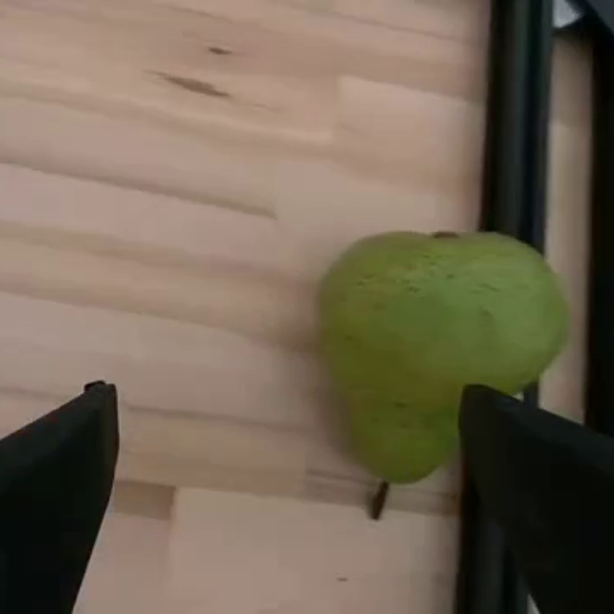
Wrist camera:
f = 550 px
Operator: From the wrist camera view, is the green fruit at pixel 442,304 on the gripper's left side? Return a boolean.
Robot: false
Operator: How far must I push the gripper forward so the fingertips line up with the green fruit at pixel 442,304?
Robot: 63mm
